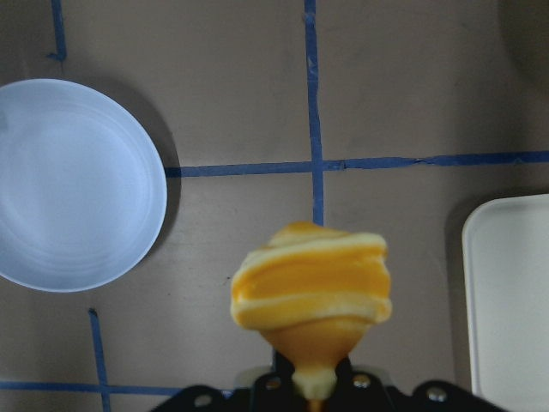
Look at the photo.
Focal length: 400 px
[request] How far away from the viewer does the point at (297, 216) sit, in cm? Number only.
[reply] 38.4
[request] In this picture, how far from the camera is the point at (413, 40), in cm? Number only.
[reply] 34.5
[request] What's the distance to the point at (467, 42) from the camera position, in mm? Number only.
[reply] 340
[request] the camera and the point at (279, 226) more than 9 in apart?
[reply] yes
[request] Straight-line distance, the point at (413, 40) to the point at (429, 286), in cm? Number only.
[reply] 22.5
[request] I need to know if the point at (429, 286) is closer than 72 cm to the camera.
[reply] yes
